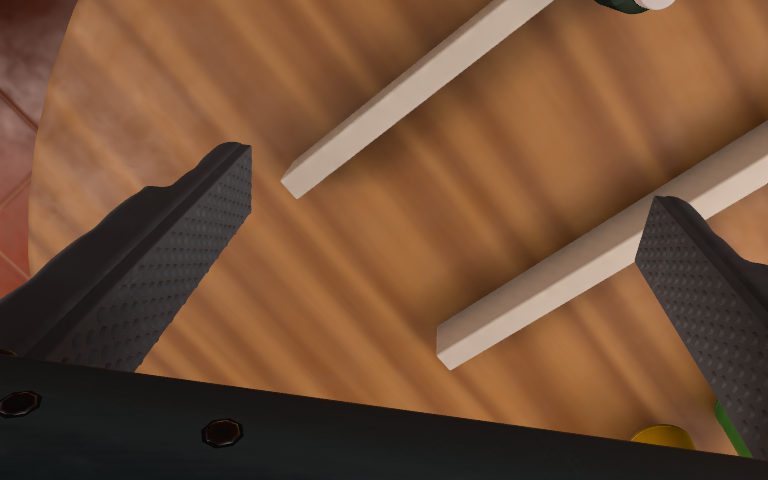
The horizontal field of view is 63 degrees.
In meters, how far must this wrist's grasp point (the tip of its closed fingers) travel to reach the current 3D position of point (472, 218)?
0.32

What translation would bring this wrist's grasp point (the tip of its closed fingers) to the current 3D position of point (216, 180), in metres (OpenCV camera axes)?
(-0.066, -0.004, -0.034)

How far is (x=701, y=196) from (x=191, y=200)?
403 millimetres

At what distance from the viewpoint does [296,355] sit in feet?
1.96

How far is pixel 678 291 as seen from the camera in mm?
171

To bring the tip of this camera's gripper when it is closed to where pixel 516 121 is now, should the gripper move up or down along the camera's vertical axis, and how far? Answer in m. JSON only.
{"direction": "up", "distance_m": 0.079}

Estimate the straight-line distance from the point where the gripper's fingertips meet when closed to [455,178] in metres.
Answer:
0.31

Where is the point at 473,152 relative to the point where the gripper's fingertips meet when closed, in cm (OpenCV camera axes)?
(5.1, -5.7, 29.1)

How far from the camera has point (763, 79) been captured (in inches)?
17.98

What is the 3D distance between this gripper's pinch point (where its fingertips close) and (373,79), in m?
0.30

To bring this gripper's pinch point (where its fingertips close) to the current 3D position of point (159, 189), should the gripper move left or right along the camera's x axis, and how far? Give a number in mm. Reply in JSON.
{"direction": "left", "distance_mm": 78}

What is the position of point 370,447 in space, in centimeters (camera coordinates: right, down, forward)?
(-0.2, 2.4, 7.2)

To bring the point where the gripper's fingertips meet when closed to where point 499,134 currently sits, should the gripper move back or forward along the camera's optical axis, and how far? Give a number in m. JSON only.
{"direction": "forward", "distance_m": 0.284}

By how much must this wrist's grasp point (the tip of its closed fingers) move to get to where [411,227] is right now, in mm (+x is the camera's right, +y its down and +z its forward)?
(3, 1, 323)

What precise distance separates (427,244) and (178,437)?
46.9 cm

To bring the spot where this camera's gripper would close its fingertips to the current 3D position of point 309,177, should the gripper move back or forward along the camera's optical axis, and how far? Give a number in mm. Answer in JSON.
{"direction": "forward", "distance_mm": 264}

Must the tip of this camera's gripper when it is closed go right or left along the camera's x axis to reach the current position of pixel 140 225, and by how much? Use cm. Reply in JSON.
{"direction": "left", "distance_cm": 7.5}

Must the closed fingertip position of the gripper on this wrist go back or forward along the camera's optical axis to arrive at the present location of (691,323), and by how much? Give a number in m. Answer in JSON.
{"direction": "back", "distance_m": 0.046}

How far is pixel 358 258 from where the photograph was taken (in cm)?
54.7
